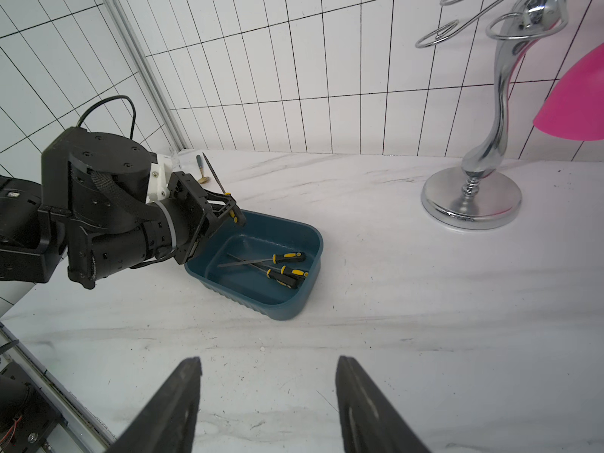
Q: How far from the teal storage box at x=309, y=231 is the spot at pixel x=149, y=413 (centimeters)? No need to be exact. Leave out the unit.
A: 40
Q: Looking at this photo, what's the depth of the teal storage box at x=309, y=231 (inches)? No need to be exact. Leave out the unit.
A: 18
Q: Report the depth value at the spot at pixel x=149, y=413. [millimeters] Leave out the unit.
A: 62
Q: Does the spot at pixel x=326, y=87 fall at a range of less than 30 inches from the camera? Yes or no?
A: Yes
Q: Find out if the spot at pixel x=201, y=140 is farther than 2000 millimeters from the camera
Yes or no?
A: No
